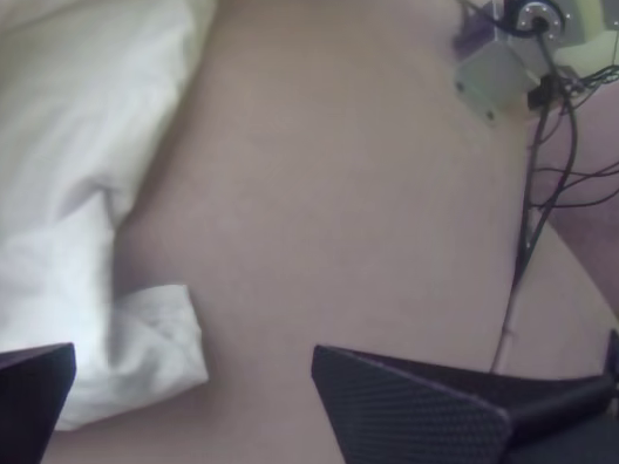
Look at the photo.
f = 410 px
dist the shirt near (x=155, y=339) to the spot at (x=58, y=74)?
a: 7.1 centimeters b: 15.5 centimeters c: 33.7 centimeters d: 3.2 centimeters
b
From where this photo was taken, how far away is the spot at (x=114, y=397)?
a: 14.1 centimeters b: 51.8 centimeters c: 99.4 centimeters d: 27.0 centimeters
a
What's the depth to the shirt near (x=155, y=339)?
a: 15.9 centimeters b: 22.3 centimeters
a
